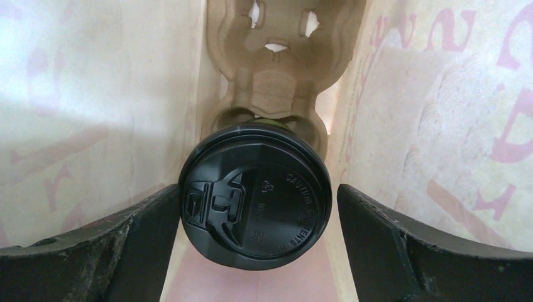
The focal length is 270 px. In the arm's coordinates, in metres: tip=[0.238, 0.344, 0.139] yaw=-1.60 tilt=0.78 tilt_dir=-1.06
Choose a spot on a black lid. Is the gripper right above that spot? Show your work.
Black lid: pixel (254, 178)
Spot straight below the gripper: (259, 190)
Gap right in the picture ≈ -0.011 m
Gap up in the picture ≈ 0.017 m
Picture right, in the arm's axes = (cos(yaw), sin(yaw)) = (cos(-1.60), sin(-1.60)) = (-0.029, -1.000)
Picture up, in the arm's axes = (-sin(yaw), cos(yaw)) = (1.000, -0.029)
Move = gap right · picture right + gap up · picture up = -0.011 · (-0.029, -1.000) + 0.017 · (1.000, -0.029) = (0.017, 0.011) m
Target = tip + move = (0.238, 0.344) + (0.017, 0.011) = (0.255, 0.355) m
Length of the move = √(0.017² + 0.011²) = 0.02025 m
Lined up (within 0.02 m)? 0.02025 ≥ 0.02, so no
